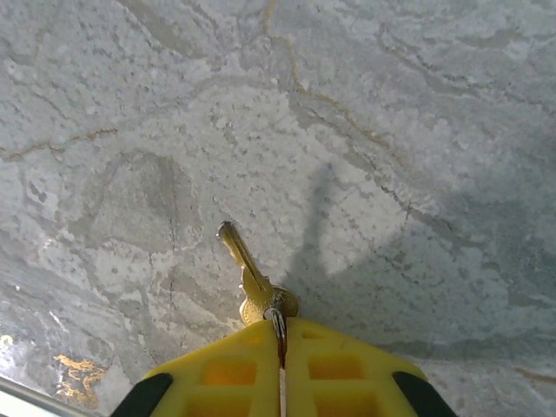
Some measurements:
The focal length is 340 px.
The range from the camera to the key at x=245, y=272 is 0.094 meters.
The estimated depth of pixel x=94, y=228 from the camera is 0.100 meters.
The range from the camera to pixel x=281, y=101 is 0.087 meters.
From the lens, pixel x=441, y=44 is about 0.080 meters away.
Pixel x=274, y=295 has a depth from the camera of 0.092 meters.
Taking depth into account, pixel x=94, y=228 and the key at x=245, y=272 are 0.047 meters apart.
